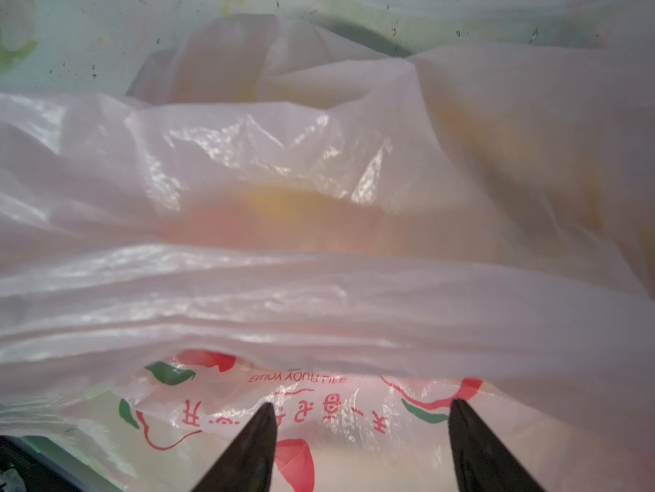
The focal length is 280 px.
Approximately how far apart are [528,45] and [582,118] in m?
0.057

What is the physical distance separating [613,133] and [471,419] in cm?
19.8

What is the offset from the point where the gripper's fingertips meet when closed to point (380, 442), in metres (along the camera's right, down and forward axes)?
(0.025, 0.065, 0.079)

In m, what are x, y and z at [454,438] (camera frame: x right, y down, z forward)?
(0.040, 0.057, 0.082)

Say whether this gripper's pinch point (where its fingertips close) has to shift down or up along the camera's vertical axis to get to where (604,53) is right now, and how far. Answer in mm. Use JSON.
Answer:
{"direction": "up", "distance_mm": 169}

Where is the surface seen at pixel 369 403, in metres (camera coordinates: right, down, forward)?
(0.027, 0.093, 0.168)

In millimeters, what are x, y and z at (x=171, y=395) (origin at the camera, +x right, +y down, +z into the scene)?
(-96, 87, 181)

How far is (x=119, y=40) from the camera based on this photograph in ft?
0.814

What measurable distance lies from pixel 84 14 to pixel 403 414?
0.376 metres

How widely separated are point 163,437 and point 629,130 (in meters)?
0.348

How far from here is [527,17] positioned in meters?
0.172

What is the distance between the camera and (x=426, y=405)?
0.530 feet

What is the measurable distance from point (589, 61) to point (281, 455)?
30.3cm

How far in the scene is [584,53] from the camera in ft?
0.535

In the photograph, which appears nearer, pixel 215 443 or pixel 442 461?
pixel 442 461

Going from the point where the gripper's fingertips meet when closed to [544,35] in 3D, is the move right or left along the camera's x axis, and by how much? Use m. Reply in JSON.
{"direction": "right", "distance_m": 0.131}

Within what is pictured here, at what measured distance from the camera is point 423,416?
0.163 meters

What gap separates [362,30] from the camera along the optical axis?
0.197 m

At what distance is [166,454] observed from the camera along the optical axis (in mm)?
189

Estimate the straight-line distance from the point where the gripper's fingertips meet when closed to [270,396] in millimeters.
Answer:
99

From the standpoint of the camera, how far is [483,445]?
6.6cm

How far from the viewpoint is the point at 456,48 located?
7.15 inches
